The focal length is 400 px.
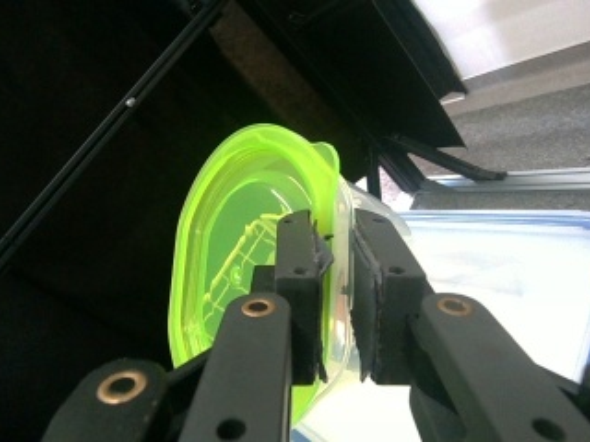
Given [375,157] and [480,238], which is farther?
[375,157]

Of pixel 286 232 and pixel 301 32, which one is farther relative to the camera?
pixel 301 32

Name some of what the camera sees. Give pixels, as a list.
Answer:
- green lid [229,249]

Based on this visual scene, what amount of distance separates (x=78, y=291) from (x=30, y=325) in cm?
13.2

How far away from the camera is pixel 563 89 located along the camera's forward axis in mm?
1451

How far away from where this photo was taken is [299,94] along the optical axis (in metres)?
1.377

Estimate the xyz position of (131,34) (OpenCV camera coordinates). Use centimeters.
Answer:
(-42.9, -49.3, 105.0)

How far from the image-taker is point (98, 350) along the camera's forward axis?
3.696 ft

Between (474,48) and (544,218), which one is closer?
(544,218)

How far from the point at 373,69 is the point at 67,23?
0.872 metres

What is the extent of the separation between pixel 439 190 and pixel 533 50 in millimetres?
646

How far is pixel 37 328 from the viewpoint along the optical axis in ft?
3.381

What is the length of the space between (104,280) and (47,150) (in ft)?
1.232

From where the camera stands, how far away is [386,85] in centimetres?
133.4

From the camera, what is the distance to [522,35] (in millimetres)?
1472

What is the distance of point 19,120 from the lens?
3.044 feet

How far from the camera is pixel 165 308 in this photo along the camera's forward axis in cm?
122.2

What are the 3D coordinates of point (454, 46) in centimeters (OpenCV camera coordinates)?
(65.5, -71.6, 163.5)
